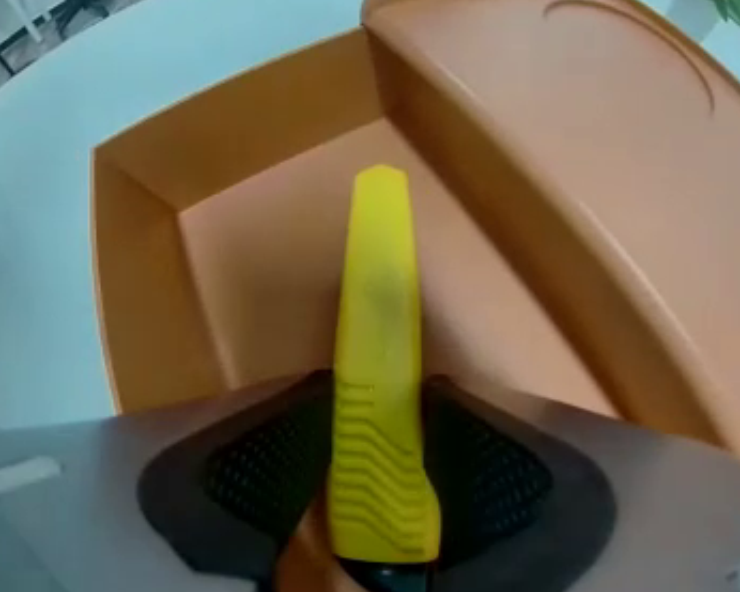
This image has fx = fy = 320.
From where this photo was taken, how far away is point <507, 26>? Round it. 9 cm
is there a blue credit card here Nope
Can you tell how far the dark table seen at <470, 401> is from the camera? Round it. Not in frame
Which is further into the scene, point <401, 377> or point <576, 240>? Point <401, 377>
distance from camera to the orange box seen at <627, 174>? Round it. 7 cm
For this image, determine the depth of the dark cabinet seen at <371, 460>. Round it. Not in this picture
